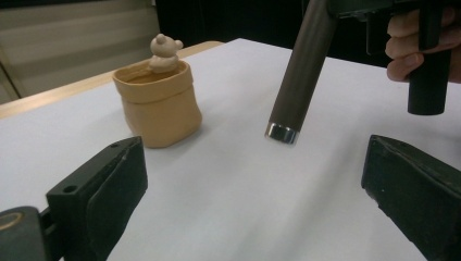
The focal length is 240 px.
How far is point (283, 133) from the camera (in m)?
0.128
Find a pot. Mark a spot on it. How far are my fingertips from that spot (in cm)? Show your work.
Where the fingertips would meet: at (251, 146), depth ≈ 11.4 cm
Pot: at (158, 107), depth ≈ 23.0 cm
Forward = object depth − fingertip depth = 23.0 − 11.4 = 11.6 cm
Right of the fingertips ≈ -8.0 cm
Down from the fingertips ≈ -3.1 cm
Straight-line distance = √(forward² + right² + down²) = √(11.6² + (-8.0)² + (-3.1)²) = 14.4 cm
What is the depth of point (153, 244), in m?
0.173
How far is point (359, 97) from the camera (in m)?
0.364
